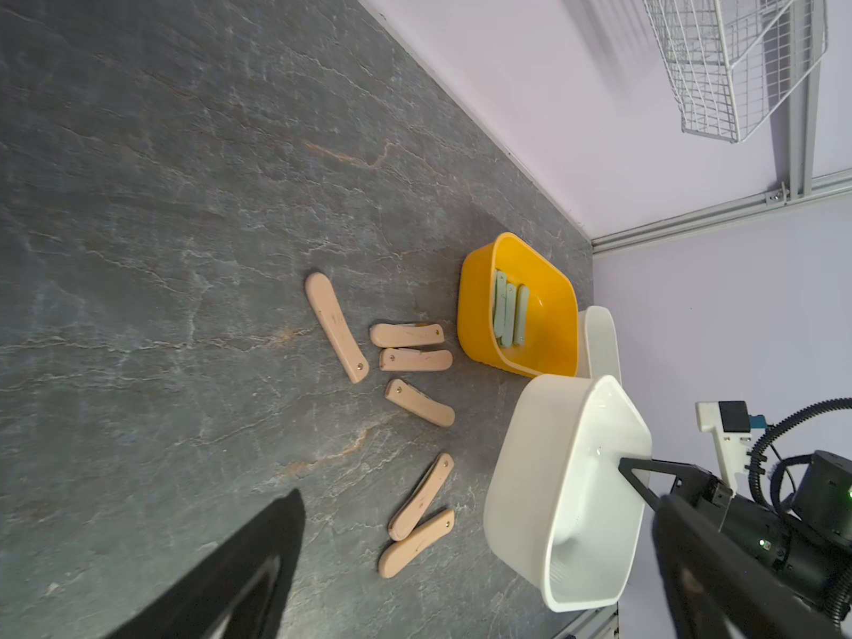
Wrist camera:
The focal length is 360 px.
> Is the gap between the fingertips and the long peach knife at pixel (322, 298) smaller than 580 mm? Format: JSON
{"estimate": true}
